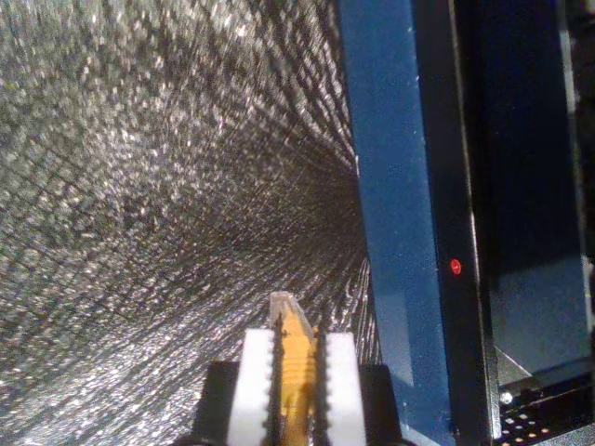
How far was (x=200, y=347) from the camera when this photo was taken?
0.31m

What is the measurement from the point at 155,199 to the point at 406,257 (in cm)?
16.0

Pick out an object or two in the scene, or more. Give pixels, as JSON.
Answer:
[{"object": "small red light", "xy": [455, 267]}, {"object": "clear plug", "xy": [282, 307]}, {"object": "yellow-orange cable", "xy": [297, 373]}]

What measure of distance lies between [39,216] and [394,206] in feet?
0.66

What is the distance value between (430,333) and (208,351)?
147mm

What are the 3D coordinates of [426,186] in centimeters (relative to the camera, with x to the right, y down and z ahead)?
(7.8, -2.2, 36.2)

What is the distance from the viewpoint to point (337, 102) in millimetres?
336

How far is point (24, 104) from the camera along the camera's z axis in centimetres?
27.3

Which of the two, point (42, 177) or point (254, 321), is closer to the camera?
point (42, 177)

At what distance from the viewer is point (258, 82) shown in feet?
1.03

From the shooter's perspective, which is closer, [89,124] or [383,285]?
[89,124]

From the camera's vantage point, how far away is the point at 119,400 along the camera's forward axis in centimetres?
29.5

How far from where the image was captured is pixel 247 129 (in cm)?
31.5

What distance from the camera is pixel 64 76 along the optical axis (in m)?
0.28

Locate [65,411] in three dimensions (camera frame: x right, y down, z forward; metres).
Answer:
(-0.119, 0.095, 0.285)

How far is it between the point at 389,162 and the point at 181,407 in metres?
0.19

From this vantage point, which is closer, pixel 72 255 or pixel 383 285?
pixel 72 255

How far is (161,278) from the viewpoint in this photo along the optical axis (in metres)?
0.30
